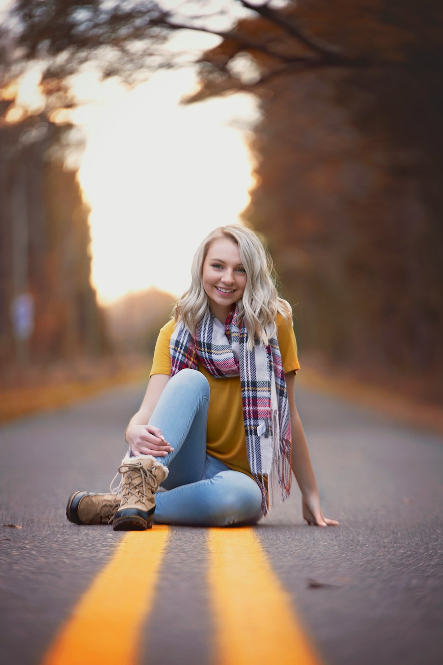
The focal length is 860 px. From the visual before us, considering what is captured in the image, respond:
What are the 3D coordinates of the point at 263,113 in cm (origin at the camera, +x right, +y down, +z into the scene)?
(89, -466, 1841)

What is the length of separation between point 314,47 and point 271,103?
4984 millimetres

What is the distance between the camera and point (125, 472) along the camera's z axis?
3.67 meters

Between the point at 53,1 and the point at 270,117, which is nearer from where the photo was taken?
the point at 53,1

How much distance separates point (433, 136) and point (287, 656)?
479 inches

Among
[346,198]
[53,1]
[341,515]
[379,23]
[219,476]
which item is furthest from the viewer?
[346,198]

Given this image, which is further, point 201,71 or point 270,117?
point 270,117

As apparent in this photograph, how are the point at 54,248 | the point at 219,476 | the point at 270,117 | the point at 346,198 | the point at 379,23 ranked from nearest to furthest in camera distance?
the point at 219,476 → the point at 379,23 → the point at 270,117 → the point at 346,198 → the point at 54,248

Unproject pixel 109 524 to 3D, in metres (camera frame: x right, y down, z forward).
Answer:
(-0.52, 0.89, 4.01)

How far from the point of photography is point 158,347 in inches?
166

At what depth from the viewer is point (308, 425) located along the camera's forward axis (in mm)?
12886

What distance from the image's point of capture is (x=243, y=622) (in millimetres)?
2472

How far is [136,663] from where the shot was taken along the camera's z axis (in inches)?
82.4

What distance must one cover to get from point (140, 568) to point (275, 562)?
52 cm

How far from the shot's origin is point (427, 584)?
9.65 ft

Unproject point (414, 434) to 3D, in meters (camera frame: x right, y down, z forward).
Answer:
(2.64, 1.39, 11.77)

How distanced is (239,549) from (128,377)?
4006 cm

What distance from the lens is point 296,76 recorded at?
1139 centimetres

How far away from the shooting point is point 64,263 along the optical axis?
119 ft

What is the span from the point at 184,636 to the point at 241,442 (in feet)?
6.34

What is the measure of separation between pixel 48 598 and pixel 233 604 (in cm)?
58

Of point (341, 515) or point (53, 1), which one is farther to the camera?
point (53, 1)

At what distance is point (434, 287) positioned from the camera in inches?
782
